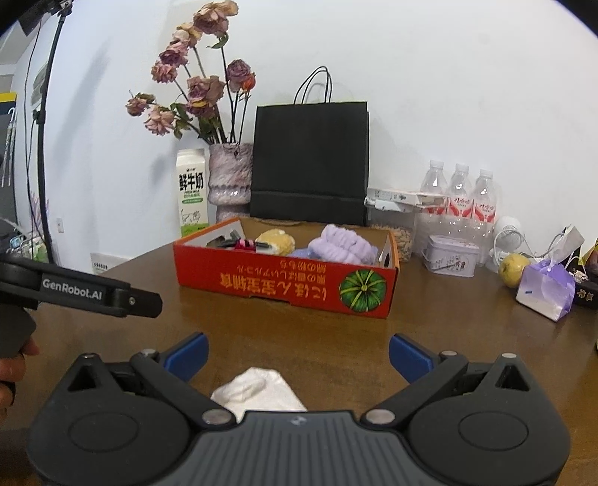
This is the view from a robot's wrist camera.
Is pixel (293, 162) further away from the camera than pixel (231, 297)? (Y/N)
Y
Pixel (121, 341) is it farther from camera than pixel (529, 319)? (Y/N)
N
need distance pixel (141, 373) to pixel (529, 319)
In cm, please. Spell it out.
forty-nine centimetres
